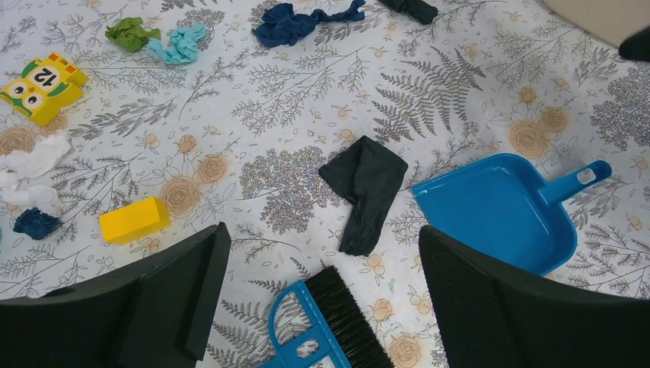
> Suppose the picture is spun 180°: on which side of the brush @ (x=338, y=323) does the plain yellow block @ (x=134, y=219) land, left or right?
right
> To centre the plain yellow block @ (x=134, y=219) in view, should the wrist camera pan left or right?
left
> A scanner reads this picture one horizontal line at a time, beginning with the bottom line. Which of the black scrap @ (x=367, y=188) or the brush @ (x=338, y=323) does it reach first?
the brush
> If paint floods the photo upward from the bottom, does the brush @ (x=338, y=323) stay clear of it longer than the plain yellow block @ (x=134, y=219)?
no
